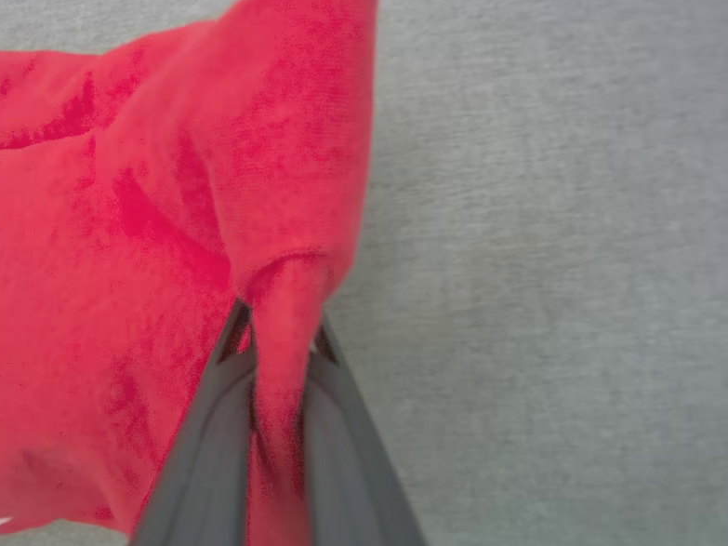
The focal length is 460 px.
- In this picture, how far from the camera is the surface at [534, 392]?
- Looks like 15.7 cm.
- In this picture, how far from the camera is the surface at [430, 103]?
- Looks like 16.6 cm.
- In this picture, how far from the camera is the surface at [69, 383]?
- Looks like 12.6 cm.
- In this picture, how far from the camera is the surface at [479, 509]?
- Looks like 15.4 cm.
- In this picture, how far from the camera is the surface at [552, 70]?
- Looks like 17.0 cm.
- In this picture, how far from the camera is the surface at [630, 97]?
- Looks like 16.9 cm.
- Measure how far the surface at [69, 383] and the surface at [531, 202] are from each other.
- Just about 16.0 cm.
- How far away does the surface at [531, 202] sit from the point where this was shot?
- Close to 16.3 cm.
